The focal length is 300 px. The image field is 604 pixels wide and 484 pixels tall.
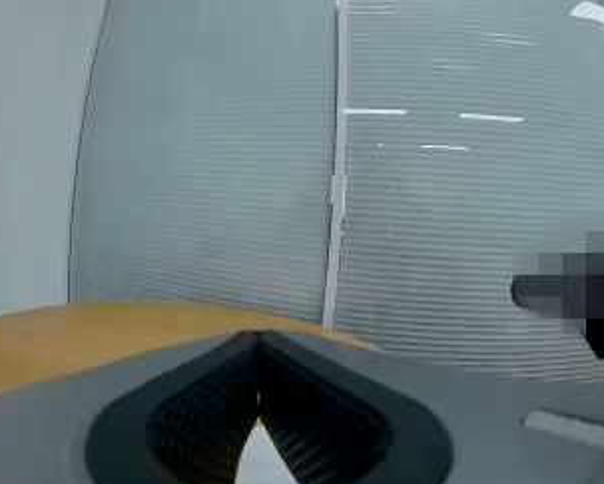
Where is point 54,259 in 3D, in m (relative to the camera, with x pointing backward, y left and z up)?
(-1.090, 1.094, -0.124)

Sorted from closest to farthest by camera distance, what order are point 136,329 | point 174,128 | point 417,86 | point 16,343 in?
point 16,343
point 136,329
point 417,86
point 174,128

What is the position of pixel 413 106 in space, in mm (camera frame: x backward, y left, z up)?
(-924, -386, 440)

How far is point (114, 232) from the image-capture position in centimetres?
110.9

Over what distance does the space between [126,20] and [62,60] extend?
0.38 meters

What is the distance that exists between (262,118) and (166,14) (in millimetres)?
725

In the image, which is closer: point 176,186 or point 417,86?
point 417,86

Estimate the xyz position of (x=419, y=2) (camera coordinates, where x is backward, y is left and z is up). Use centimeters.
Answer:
(-87.8, -47.3, 86.0)

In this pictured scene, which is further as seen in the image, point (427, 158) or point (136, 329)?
point (427, 158)

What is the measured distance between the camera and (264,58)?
97.7 cm

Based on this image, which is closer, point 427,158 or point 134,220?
point 427,158

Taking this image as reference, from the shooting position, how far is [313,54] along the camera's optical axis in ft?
3.13

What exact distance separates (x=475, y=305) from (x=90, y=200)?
5.084ft

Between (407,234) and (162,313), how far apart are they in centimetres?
78.9

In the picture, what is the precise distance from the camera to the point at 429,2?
87.3 centimetres

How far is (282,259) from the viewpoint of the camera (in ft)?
3.38

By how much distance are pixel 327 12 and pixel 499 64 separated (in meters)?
0.66

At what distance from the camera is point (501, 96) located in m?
0.88

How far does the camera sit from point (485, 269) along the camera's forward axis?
0.94m

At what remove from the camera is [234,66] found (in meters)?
0.99

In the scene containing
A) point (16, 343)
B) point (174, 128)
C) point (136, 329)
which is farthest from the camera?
point (174, 128)

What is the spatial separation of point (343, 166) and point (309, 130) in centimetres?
17.2

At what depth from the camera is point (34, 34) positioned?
2.628ft
